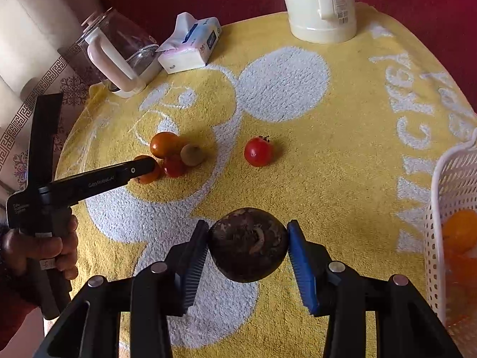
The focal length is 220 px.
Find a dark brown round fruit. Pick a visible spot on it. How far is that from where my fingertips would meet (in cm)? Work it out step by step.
Where the fingertips would meet: pixel (247, 232), depth ≈ 12.9 cm
Dark brown round fruit: pixel (248, 251), depth ≈ 10.4 cm
Forward = object depth - fingertip depth = 10.4 - 12.9 = -2.5 cm
Right of the fingertips ≈ 0.0 cm
Down from the fingertips ≈ 0.3 cm
Straight-line distance = √(forward² + right² + down²) = √((-2.5)² + 0.0² + 0.3²) = 2.5 cm
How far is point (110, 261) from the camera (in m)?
0.239
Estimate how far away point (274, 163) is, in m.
0.232
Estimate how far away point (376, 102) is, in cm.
22.4
